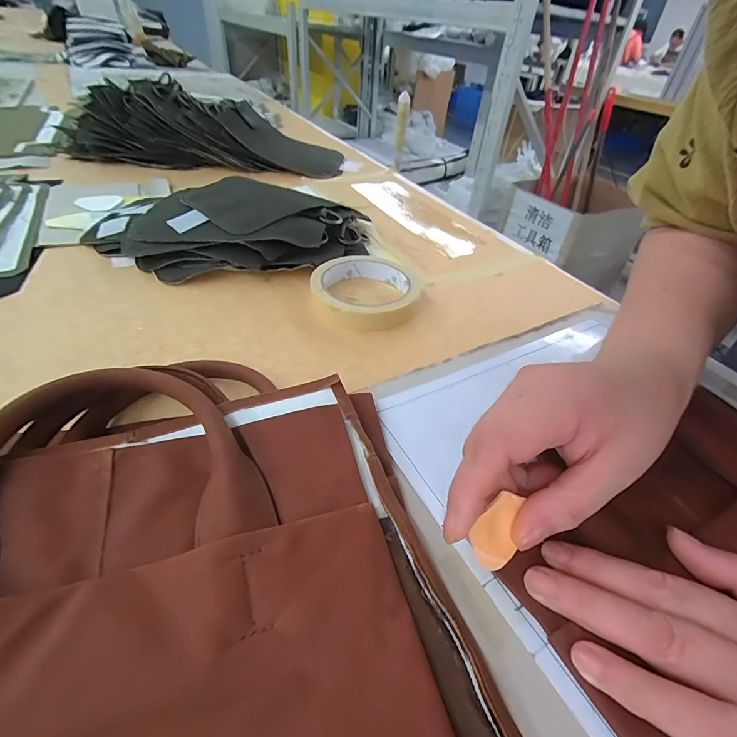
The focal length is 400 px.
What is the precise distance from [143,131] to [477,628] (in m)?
0.714

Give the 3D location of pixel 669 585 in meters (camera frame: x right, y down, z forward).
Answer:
(0.127, 0.092, 0.162)

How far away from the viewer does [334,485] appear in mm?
198

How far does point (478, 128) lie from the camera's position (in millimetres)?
2366

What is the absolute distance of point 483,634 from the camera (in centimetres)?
17.0

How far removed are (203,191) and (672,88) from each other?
6.679ft

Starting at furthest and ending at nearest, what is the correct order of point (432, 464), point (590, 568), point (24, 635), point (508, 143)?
point (508, 143) → point (432, 464) → point (590, 568) → point (24, 635)

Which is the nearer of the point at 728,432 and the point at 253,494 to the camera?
the point at 253,494

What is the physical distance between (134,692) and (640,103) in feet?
8.672

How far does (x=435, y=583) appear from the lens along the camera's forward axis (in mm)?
174

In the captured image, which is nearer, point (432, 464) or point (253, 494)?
point (253, 494)

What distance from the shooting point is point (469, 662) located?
6.00 inches

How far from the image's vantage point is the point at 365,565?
0.563 ft

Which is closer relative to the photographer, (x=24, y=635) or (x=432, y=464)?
(x=24, y=635)

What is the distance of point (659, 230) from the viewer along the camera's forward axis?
0.304 metres

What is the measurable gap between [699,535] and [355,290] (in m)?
0.305

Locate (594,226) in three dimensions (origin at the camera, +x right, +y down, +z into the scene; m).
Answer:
(0.887, -0.555, 1.541)

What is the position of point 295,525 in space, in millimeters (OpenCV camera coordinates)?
(-33, 71, 178)

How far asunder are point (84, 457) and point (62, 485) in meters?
0.016

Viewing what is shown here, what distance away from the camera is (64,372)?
0.273m

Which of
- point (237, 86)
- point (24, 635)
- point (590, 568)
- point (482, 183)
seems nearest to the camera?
point (24, 635)

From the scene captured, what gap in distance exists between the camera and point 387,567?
0.570ft

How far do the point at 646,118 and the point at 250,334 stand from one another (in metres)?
2.473
